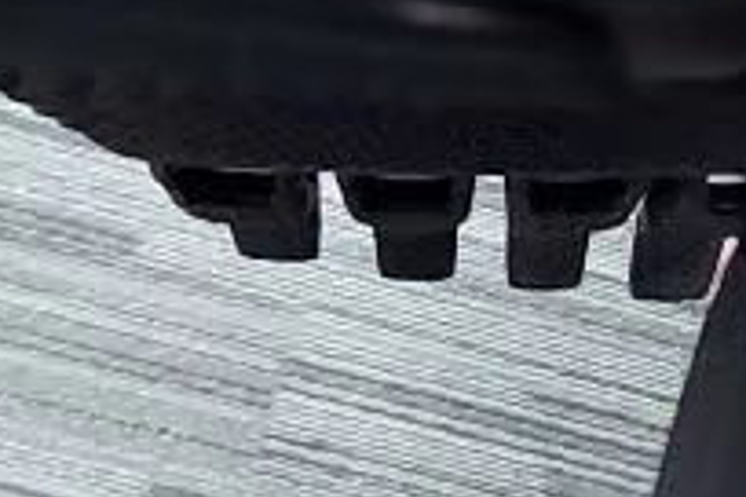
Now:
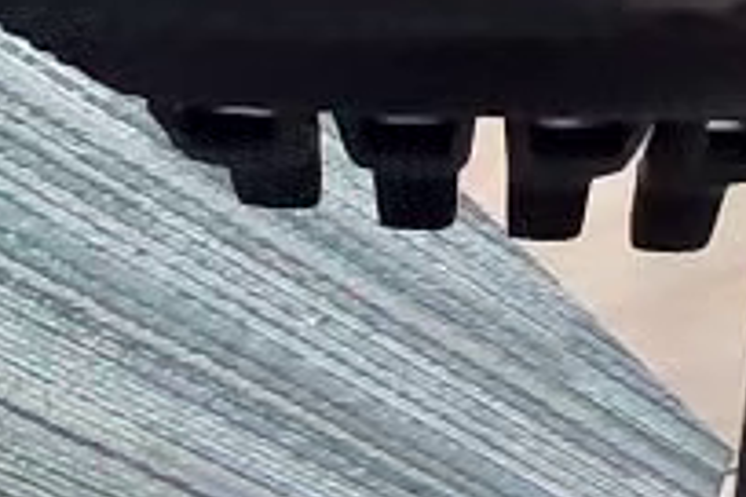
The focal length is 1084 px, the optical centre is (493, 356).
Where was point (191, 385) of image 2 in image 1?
out of view
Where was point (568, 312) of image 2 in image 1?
out of view
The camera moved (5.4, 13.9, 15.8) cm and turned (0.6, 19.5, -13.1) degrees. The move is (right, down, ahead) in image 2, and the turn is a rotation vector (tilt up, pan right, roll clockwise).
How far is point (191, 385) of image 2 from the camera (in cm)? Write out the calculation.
Same point in image 1: out of view, so can't triangulate
Depth by eye: about 44.5 cm
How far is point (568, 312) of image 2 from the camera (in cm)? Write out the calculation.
Same point in image 1: out of view, so can't triangulate
Depth by eye: about 54.5 cm
